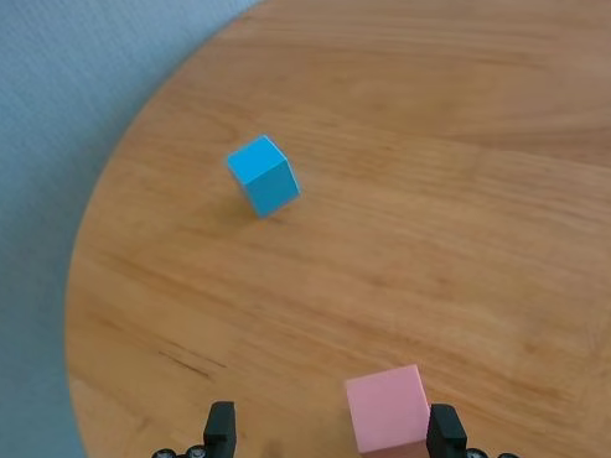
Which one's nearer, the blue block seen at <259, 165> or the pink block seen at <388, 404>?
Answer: pink block
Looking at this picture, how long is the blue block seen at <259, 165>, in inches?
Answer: 1.7
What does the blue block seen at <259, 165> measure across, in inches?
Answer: 1.2
